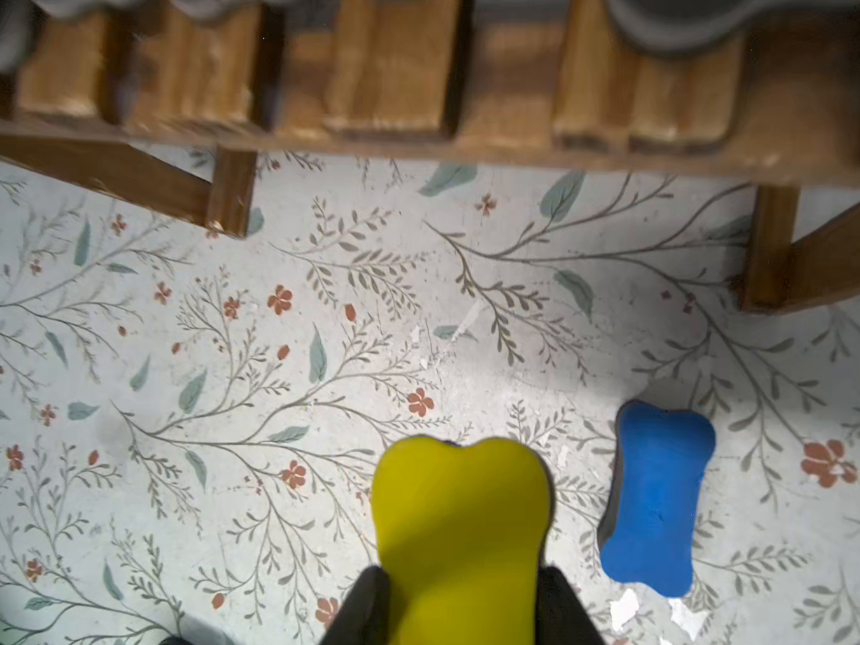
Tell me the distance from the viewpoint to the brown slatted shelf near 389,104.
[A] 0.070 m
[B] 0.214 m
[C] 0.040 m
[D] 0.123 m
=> A
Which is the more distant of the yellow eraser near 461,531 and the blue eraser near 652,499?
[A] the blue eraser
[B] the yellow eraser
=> A
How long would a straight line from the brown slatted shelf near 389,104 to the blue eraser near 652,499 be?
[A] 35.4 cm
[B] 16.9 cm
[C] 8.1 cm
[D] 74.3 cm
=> B
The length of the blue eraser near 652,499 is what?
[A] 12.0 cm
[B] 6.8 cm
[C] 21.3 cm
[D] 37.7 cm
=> B
